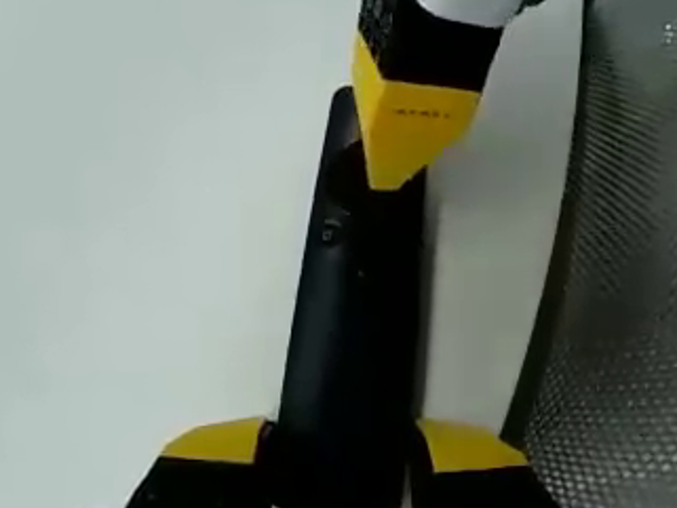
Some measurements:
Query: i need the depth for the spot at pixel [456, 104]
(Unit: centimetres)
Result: Roughly 9.9 centimetres from the viewpoint.
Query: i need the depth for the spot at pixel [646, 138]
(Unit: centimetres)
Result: Roughly 13.4 centimetres from the viewpoint.
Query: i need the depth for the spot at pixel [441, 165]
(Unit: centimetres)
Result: Roughly 16.7 centimetres from the viewpoint.
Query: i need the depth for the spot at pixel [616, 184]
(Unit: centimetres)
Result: Roughly 14.3 centimetres from the viewpoint.
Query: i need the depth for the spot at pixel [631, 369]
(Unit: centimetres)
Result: Roughly 10.6 centimetres from the viewpoint.
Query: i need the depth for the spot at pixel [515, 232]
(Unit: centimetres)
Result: Roughly 15.4 centimetres from the viewpoint.
